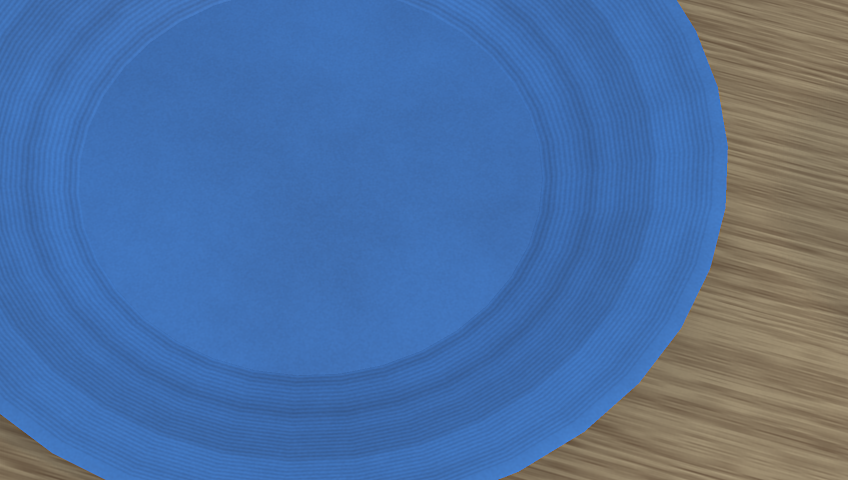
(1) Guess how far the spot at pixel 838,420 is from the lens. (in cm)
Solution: about 42.1 centimeters
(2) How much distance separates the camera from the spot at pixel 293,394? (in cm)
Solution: about 41.3 centimeters
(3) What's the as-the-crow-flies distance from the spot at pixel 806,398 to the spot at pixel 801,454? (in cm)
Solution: about 1.4 centimeters
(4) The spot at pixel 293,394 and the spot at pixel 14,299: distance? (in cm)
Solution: about 6.7 centimeters
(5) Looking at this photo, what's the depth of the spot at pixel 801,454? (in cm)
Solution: about 41.6 centimeters
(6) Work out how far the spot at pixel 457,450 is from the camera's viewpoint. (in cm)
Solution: about 39.5 centimeters
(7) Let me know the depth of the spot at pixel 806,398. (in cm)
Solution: about 42.4 centimeters
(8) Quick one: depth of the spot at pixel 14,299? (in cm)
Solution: about 41.5 centimeters
